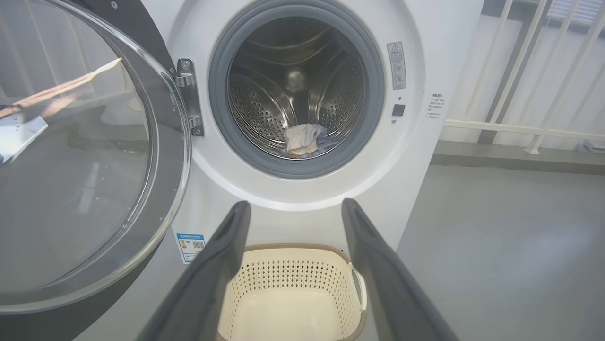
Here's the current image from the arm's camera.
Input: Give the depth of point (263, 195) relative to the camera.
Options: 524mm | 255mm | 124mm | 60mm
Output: 524mm
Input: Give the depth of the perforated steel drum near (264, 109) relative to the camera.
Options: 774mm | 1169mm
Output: 774mm
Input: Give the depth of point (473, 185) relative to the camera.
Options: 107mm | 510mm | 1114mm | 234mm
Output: 1114mm
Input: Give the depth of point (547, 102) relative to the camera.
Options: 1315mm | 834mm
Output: 1315mm
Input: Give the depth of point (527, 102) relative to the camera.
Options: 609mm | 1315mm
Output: 1315mm
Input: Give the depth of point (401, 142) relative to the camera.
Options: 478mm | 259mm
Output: 478mm
